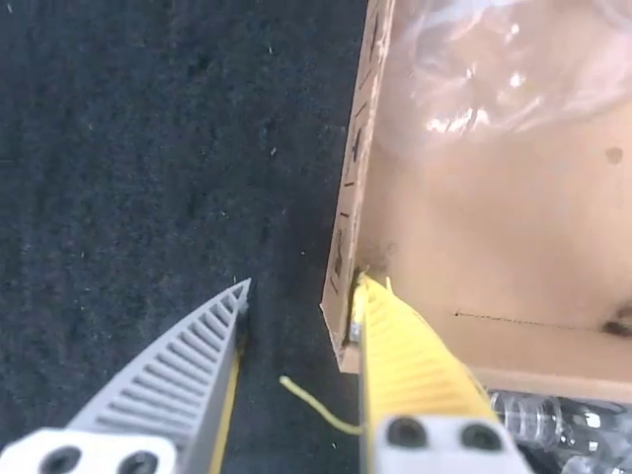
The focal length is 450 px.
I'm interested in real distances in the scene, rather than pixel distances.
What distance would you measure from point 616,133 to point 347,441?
157 millimetres

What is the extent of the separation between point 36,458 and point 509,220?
0.163 metres

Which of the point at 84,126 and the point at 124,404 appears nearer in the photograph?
the point at 124,404

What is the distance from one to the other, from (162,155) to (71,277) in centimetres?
5.6

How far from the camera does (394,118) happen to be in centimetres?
16.0

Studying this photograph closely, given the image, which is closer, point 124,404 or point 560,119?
point 124,404

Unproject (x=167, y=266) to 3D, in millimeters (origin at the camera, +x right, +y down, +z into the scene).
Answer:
(-51, 13, 168)

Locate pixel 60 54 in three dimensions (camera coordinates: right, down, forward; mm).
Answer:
(-89, -64, 163)

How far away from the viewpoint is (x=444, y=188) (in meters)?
0.167

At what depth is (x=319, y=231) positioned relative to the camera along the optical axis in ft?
0.556

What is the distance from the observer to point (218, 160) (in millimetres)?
167

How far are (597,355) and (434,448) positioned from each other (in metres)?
0.101

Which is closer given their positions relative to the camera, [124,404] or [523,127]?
[124,404]

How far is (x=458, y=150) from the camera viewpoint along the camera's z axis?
16.8 centimetres

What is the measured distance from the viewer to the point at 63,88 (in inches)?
6.45

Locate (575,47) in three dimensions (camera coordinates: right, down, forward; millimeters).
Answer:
(103, -70, 170)

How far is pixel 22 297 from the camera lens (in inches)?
6.51

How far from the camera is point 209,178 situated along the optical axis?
167mm

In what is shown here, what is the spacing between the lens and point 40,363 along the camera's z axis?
0.166m

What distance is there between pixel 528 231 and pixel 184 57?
0.476 feet

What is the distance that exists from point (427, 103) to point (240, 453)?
0.485 feet
